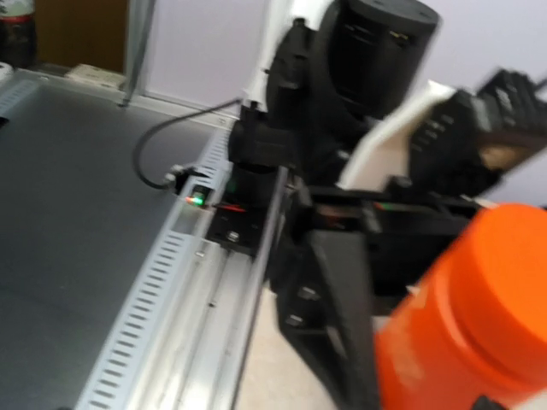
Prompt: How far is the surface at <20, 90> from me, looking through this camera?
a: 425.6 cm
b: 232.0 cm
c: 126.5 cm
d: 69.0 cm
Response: d

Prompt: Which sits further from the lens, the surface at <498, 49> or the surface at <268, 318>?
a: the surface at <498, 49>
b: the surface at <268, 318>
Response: a

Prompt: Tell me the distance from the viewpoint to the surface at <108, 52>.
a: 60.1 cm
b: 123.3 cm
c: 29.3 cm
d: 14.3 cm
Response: b

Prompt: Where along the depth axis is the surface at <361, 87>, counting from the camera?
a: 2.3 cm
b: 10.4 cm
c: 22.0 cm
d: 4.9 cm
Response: c

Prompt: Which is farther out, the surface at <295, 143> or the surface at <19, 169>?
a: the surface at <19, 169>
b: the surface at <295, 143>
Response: a

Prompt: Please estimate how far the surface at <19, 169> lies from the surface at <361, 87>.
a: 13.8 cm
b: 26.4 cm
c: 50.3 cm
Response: c

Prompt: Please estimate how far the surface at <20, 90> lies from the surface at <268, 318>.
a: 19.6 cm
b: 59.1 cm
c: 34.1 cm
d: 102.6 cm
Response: b

